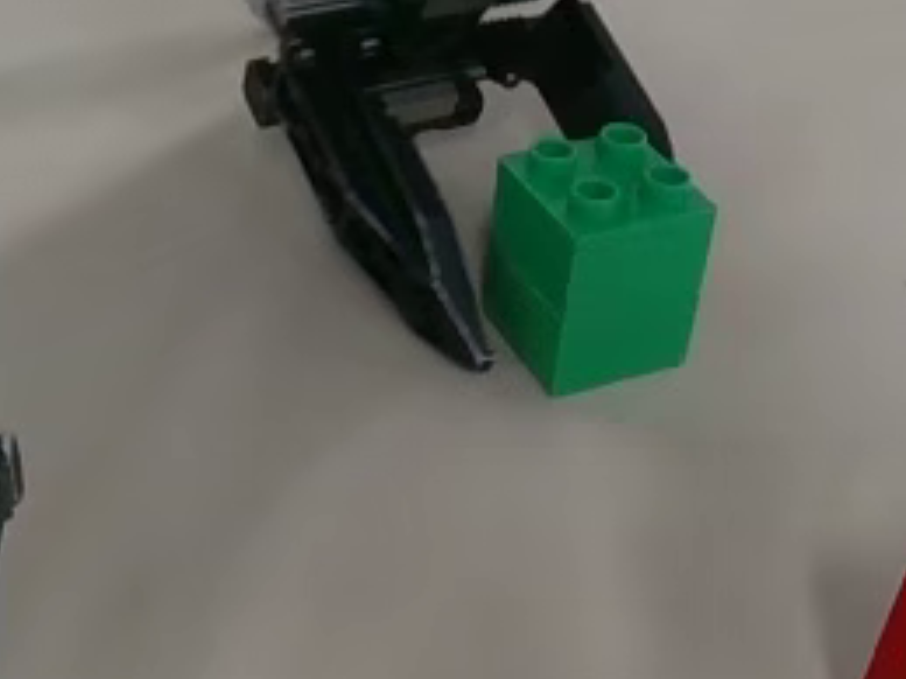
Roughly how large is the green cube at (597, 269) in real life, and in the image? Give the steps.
True size ≈ 5.4 cm
Edge pixels: (582, 390), (616, 123)
Apparent size = √((616 - 582)² + (390 - 123)²) = 269 px
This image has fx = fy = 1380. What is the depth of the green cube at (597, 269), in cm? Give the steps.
Distance from the camera = focal length · true size / apparent size = 1380 · 5.4 / 269 = 27.7 cm
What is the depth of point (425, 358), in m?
0.298
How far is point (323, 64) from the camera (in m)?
0.307
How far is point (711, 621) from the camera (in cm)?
24.1
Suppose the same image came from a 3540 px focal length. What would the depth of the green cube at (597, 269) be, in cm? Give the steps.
Distance from the camera = focal length · true size / apparent size = 3540 · 5.4 / 269 = 71.1 cm
